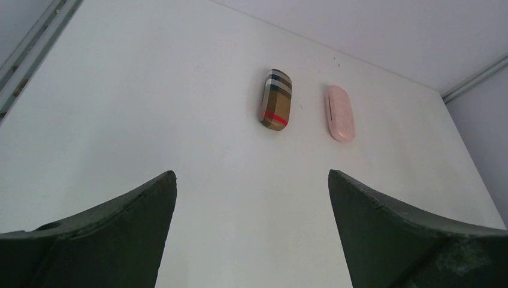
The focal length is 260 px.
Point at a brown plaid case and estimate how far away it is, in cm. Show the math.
Position in the image: (275, 105)
Edge pixels: (263, 97), (290, 102)
Size in pixels = sqrt((290 - 263)^2 + (102 - 97)^2) = 27 px
True size: about 5.7 cm
Depth = focal length * true size / size in pixels = 260 * 5.7 / 27 = 54.9 cm
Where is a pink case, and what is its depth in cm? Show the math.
Position in the image: (339, 111)
Edge pixels: (327, 115), (351, 112)
Size in pixels = sqrt((351 - 327)^2 + (115 - 112)^2) = 24 px
True size: about 5.8 cm
Depth = focal length * true size / size in pixels = 260 * 5.8 / 24 = 62.8 cm
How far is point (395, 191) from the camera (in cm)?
59.1
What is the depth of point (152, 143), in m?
0.410
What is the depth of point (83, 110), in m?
0.391
